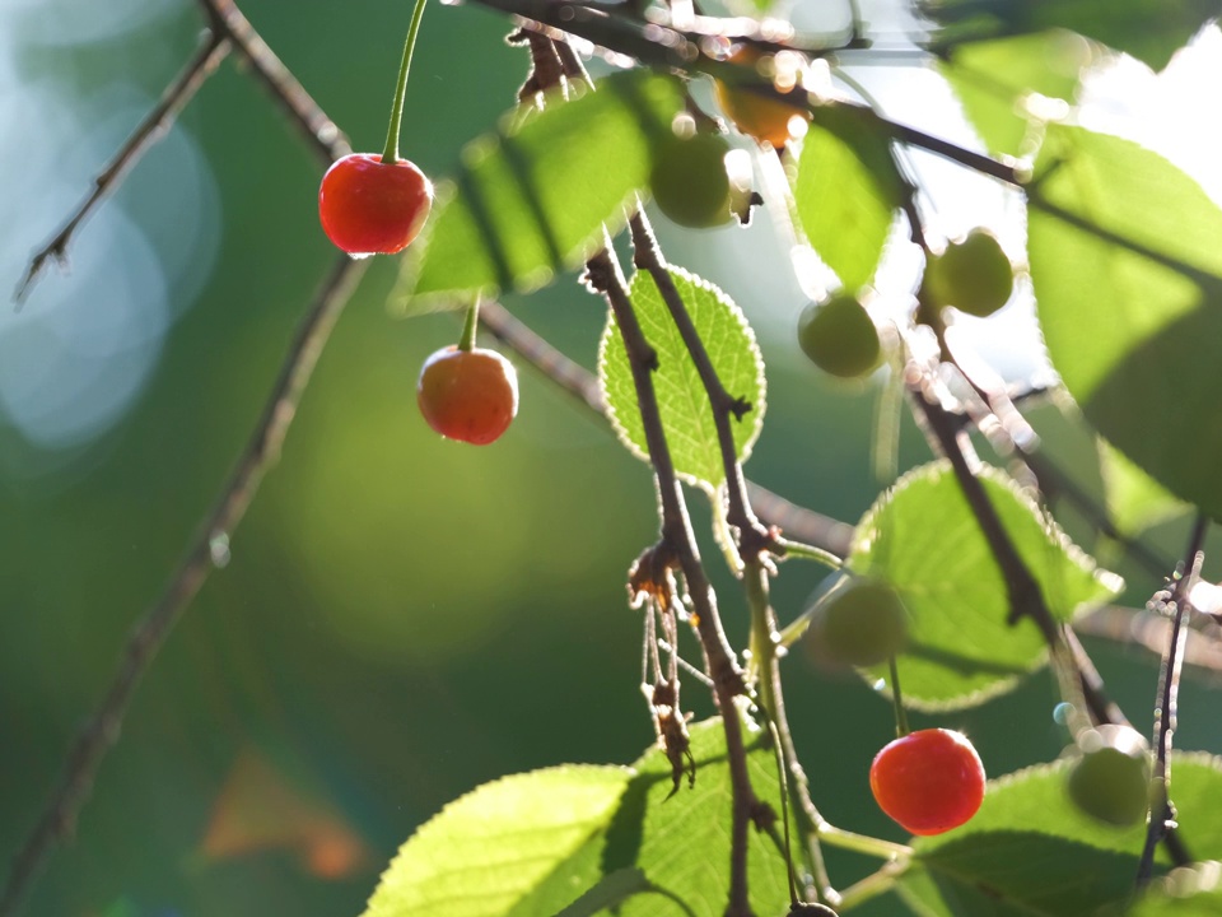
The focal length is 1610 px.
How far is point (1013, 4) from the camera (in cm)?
14.9
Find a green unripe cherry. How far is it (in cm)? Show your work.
Location: (1111, 776)
Edge pixels: (1110, 724), (1115, 825)
Size in the image = sqrt((1115 - 1110)^2 + (825 - 724)^2) = 101 px
True size: about 1.2 cm
Distance from the camera = focal length * true size / size in the image = 1610 * 1.2 / 101 = 19.1 cm
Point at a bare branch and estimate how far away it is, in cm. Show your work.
Location: (1170, 696)
Edge pixels: (1147, 881), (1197, 512)
Size in the image = sqrt((1197 - 1147)^2 + (881 - 512)^2) = 372 px
True size: about 3.9 cm
Distance from the camera = focal length * true size / size in the image = 1610 * 3.9 / 372 = 16.9 cm
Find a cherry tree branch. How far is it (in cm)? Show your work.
Location: (685, 557)
Edge pixels: (606, 238), (749, 915)
Size in the image = sqrt((749 - 606)^2 + (915 - 238)^2) = 692 px
True size: about 7.4 cm
Distance from the camera = focal length * true size / size in the image = 1610 * 7.4 / 692 = 17.2 cm
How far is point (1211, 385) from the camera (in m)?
0.157
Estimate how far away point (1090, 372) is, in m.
0.162
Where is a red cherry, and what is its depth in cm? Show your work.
Location: (373, 204)
Edge pixels: (316, 206), (434, 196)
Size in the image = sqrt((434 - 316)^2 + (206 - 196)^2) = 118 px
True size: about 1.4 cm
Distance from the camera = focal length * true size / size in the image = 1610 * 1.4 / 118 = 19.1 cm
